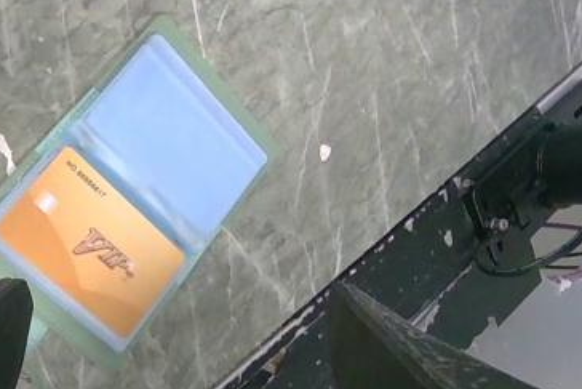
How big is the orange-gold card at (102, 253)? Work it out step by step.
Real size: about 8.6 cm
Edges: (29, 187), (156, 302)
Size in pixels = sqrt((156 - 29)^2 + (302 - 187)^2) = 171 px
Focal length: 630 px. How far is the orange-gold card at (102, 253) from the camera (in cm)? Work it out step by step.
Depth = focal length * real size / size in pixels = 630 * 8.6 / 171 = 31.7 cm
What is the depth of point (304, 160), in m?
0.383
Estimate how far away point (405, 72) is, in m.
0.427
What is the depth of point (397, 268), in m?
0.423
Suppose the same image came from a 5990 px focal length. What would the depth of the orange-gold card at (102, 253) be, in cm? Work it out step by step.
Depth = focal length * real size / size in pixels = 5990 * 8.6 / 171 = 301.3 cm
